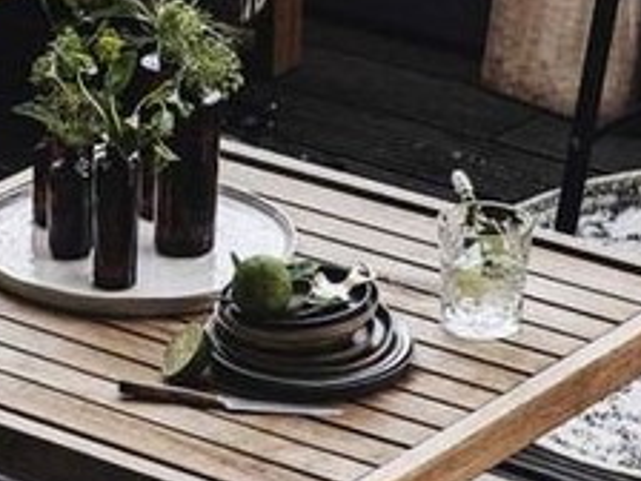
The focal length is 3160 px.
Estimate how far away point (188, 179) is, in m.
2.92
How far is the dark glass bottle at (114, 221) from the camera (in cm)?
284.4
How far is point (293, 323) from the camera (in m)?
2.72
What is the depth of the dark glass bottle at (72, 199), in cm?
290.0
